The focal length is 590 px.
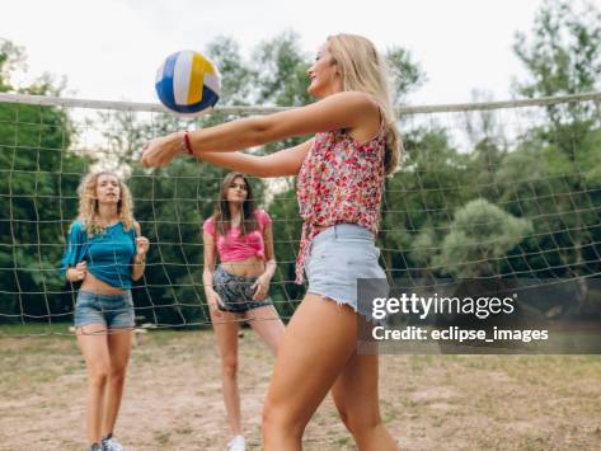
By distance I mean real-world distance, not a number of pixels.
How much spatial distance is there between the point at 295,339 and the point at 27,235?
928 centimetres

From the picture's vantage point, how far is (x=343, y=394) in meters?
1.80

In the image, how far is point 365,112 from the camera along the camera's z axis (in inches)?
63.6

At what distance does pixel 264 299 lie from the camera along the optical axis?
11.5 ft

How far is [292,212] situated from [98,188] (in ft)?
15.1

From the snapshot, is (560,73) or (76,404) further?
(560,73)

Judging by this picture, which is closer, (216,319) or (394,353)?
(216,319)

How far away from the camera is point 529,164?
984 centimetres

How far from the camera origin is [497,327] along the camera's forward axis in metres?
7.80

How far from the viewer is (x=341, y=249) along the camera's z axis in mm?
1618

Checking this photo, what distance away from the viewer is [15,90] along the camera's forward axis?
492 inches

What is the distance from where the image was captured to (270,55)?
18.5m

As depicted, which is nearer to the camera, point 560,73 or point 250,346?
point 250,346

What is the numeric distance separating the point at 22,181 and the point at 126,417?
197 inches

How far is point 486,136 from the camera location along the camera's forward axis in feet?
19.1

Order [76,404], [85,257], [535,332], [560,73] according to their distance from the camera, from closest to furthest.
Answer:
[85,257] → [76,404] → [535,332] → [560,73]

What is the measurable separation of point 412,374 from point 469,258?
3.48 meters

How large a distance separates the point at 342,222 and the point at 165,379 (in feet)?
16.1

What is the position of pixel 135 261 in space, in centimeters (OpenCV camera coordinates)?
(-97, 21, 340)

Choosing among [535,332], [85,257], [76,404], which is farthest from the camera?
[535,332]

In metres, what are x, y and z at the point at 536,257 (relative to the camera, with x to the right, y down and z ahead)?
(4.01, 0.54, 10.02)

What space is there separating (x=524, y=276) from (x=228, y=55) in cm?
1231

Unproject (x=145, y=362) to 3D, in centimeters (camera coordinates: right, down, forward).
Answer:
(-190, 168, 713)
